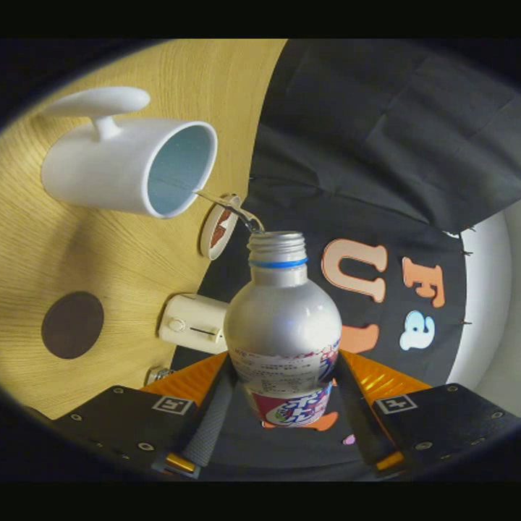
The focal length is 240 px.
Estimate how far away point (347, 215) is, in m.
0.93
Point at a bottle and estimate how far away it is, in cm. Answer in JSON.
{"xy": [284, 326], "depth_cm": 10.2}
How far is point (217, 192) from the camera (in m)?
0.50
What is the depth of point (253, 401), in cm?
12.4
